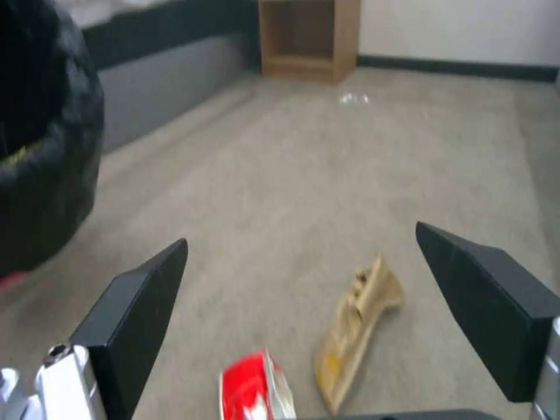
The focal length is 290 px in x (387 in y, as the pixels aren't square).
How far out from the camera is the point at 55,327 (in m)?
0.455

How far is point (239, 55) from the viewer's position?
145.7 cm

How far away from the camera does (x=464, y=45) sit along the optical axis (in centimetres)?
126.1

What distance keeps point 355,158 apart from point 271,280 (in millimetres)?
429

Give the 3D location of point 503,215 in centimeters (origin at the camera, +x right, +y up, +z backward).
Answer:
(46.4, -1.3, -59.1)

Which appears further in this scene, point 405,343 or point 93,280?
point 93,280

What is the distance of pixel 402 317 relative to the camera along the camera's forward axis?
1.424 ft

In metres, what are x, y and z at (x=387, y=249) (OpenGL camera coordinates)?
(0.202, -0.060, -0.541)

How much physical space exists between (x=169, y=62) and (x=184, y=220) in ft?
2.061

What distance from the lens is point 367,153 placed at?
32.48 inches

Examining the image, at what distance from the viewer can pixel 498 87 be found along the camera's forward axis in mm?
1164

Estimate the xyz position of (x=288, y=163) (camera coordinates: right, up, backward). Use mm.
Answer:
(25, 93, -806)

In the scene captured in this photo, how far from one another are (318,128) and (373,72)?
2.159 feet

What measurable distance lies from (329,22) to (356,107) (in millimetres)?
561

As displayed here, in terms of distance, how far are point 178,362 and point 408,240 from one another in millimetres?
437

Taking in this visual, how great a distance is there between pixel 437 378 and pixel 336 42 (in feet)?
3.691

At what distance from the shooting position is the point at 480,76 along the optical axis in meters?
1.275

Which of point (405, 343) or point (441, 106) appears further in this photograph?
point (441, 106)

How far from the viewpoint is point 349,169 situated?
0.765 meters

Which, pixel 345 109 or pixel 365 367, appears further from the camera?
pixel 345 109

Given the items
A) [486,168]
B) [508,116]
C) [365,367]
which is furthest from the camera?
[508,116]

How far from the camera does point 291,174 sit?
762 millimetres

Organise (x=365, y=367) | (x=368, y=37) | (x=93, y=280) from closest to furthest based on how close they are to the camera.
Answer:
1. (x=365, y=367)
2. (x=93, y=280)
3. (x=368, y=37)
